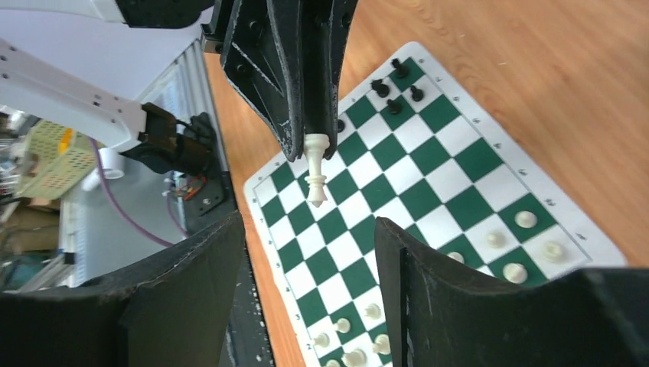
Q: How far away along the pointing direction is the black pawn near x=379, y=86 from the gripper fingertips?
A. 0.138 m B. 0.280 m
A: B
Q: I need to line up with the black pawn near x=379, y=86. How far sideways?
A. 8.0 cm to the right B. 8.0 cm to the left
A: A
